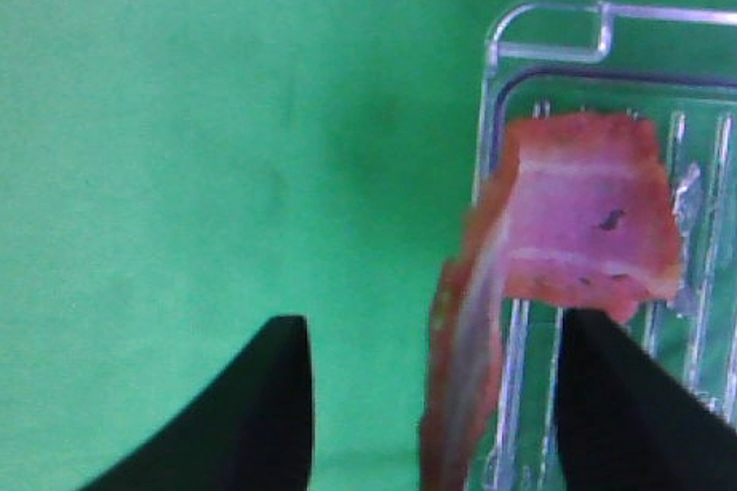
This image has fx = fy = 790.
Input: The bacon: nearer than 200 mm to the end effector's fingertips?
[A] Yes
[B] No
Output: [A] Yes
